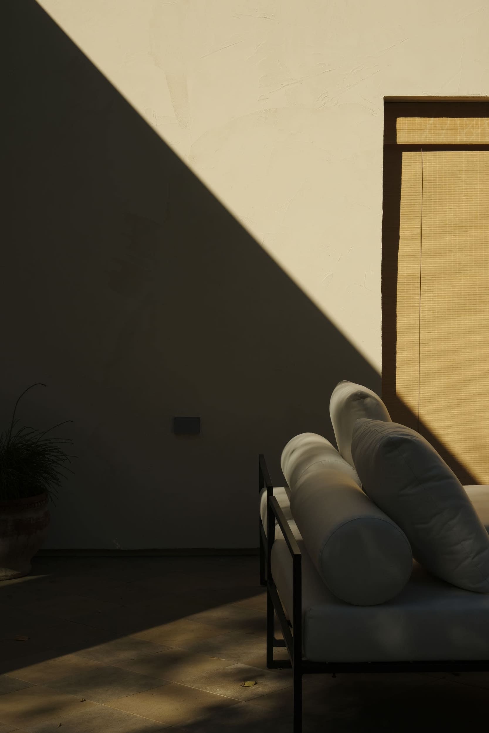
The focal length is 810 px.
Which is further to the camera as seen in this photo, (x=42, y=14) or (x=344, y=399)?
(x=42, y=14)

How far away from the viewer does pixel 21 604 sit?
12.7 feet

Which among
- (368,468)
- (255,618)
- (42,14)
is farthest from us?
(42,14)

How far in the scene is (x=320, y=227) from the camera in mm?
4797

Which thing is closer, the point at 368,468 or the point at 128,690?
the point at 368,468

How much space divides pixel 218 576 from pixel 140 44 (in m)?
3.07

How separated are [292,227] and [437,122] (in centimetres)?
110

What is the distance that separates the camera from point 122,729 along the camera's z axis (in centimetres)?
252

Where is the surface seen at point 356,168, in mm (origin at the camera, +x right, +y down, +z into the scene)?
(662, -1170, 4789)

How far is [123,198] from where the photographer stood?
4809mm

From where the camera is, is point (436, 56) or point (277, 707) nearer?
point (277, 707)

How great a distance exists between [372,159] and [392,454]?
3.02m

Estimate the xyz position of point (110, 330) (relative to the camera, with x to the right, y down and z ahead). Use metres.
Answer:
(-0.80, -0.21, 4.82)

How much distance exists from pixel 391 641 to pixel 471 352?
311 centimetres

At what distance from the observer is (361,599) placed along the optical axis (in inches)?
82.2

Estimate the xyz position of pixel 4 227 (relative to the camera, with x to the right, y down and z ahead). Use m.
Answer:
(-1.43, -0.83, 4.83)

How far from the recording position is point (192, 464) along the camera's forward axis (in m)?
4.86

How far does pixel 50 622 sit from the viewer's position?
3621 mm

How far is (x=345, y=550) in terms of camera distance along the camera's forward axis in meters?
2.06

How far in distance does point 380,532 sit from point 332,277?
292 centimetres

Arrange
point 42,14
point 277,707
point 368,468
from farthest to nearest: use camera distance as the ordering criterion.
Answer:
point 42,14
point 277,707
point 368,468

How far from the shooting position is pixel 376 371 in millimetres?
4836

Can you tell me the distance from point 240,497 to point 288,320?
110 cm
